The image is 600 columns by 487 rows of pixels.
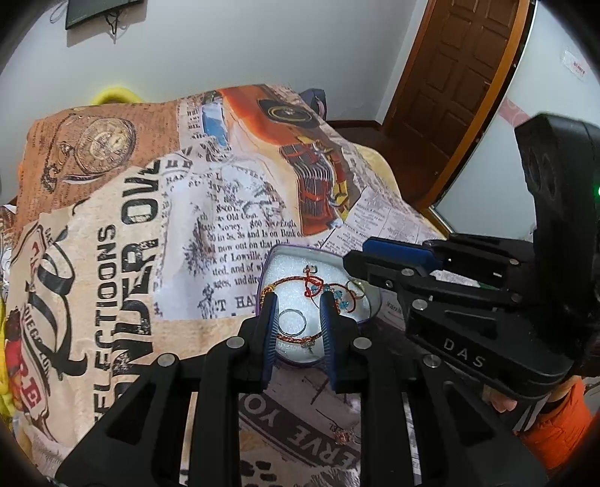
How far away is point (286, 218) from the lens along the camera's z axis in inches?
9.33

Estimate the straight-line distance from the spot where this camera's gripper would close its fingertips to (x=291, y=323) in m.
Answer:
0.039

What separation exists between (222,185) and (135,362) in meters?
0.183

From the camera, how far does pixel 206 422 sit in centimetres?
4.2

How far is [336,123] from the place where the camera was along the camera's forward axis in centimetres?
170.0

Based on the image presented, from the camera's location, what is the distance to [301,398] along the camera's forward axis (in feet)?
0.464

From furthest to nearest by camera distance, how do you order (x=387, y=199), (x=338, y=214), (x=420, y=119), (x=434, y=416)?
(x=420, y=119), (x=387, y=199), (x=338, y=214), (x=434, y=416)

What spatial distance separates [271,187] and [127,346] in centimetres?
21.0

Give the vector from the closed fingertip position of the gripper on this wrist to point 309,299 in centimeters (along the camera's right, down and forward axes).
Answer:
(0.7, 1.0, 4.4)

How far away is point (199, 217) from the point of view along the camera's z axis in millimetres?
191

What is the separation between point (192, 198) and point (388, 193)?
11.03 inches

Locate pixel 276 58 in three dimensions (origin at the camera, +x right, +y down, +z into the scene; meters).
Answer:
(-0.141, -1.043, 0.999)

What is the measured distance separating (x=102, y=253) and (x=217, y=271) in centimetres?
11.8

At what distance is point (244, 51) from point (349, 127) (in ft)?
3.861

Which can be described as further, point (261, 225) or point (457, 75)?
point (457, 75)

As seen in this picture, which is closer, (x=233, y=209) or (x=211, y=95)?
(x=233, y=209)

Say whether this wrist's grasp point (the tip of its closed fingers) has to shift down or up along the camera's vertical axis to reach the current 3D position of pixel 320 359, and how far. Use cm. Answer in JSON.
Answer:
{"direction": "down", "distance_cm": 4.5}

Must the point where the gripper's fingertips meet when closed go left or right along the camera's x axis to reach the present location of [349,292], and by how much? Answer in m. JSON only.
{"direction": "right", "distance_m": 0.039}

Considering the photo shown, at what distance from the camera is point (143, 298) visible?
0.138 m

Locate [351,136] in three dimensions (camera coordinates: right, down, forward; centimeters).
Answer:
(41.0, -84.9, 170.4)

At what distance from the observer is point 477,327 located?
70 millimetres

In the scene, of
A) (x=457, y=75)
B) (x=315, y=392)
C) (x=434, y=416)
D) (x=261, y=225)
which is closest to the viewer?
(x=434, y=416)

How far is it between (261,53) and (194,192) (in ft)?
4.058

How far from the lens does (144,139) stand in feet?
1.031

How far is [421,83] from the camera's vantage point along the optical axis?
4.325 feet

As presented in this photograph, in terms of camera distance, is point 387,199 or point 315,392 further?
point 387,199

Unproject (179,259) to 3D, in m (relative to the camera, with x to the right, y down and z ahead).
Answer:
(-0.096, 0.014, 0.164)
